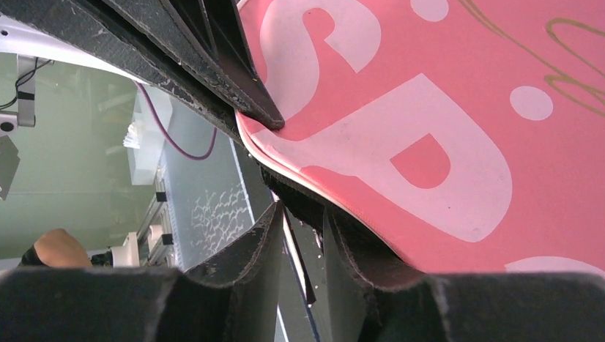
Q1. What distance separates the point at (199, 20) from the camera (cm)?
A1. 12.3 centimetres

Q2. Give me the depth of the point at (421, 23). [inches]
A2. 6.4 inches

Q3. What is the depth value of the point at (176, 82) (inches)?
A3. 4.6 inches

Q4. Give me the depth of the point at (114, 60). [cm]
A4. 11.0 centimetres

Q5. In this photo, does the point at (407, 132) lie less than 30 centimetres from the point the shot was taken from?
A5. yes

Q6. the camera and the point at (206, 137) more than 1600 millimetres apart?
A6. no

